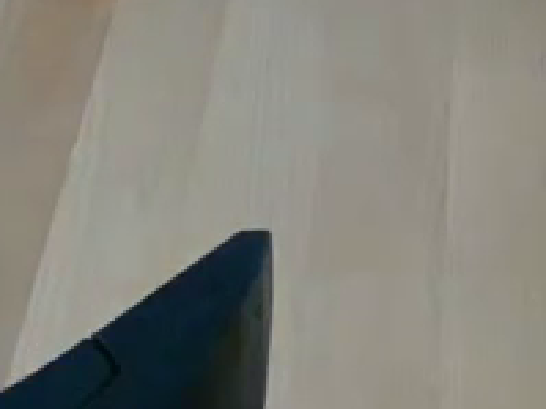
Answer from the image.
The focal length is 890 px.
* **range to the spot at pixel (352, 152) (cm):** 32.7
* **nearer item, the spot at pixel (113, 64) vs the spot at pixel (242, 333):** spot at pixel (242, 333)
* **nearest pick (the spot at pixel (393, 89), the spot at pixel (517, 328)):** spot at pixel (517, 328)
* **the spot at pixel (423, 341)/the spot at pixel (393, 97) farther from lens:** spot at pixel (393, 97)
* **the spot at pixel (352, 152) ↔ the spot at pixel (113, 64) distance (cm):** 10.6
